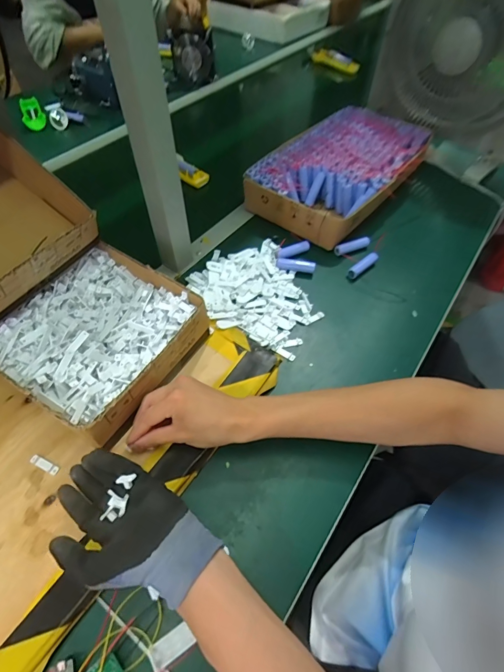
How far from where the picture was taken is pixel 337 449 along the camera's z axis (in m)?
0.438

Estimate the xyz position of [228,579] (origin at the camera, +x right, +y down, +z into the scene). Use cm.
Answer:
(-2.0, 20.6, 30.4)

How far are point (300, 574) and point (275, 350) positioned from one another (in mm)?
277

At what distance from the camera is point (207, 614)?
28.9cm

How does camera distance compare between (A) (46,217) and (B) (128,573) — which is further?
(A) (46,217)

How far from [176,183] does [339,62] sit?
3.648ft

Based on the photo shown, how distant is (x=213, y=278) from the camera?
23.03 inches

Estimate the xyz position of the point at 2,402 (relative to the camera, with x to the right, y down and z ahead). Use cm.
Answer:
(-31.8, 8.5, 45.9)

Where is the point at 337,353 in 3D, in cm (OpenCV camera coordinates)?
(12.8, 2.6, 54.1)

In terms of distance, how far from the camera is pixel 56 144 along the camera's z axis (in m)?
0.952

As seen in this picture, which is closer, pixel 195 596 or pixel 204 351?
pixel 195 596

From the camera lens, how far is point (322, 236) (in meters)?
0.670

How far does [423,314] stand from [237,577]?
47.2 centimetres

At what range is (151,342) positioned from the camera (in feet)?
1.532

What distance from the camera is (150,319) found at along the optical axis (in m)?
0.480

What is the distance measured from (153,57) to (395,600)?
0.665 meters

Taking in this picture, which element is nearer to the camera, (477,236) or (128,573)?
(128,573)

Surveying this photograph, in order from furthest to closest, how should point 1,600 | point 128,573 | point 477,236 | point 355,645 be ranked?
point 477,236
point 355,645
point 1,600
point 128,573

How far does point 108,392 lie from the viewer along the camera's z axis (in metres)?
0.425

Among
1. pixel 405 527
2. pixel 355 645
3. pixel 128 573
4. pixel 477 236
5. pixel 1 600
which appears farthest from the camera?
pixel 477 236

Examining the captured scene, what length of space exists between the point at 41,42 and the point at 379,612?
1.648 m

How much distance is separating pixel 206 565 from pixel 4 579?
21.7cm

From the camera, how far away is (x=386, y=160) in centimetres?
73.7
